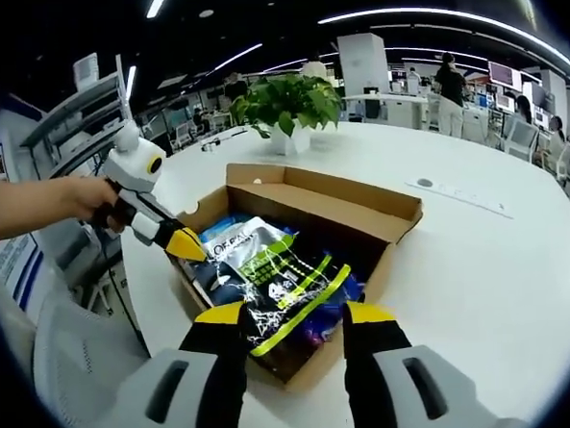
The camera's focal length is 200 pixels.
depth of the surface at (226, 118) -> Around 485.7 cm.
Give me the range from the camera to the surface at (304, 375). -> Around 15.6 cm.
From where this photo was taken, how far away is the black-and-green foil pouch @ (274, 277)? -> Around 19.1 cm.
